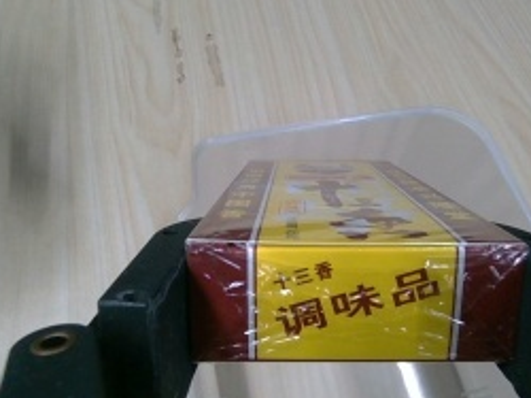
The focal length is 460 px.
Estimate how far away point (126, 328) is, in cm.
6.6
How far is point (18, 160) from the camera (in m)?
0.271
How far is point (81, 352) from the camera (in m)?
0.064
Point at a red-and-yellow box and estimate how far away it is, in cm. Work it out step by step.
Position in the image: (349, 269)
Endpoints: (187, 260), (523, 260)
Size in pixels = 523 − 187 = 336 px
Physical size ≈ 5.6 cm
Depth = focal length × physical size ÷ size in pixels = 460 × 5.6 ÷ 336 = 7.7 cm
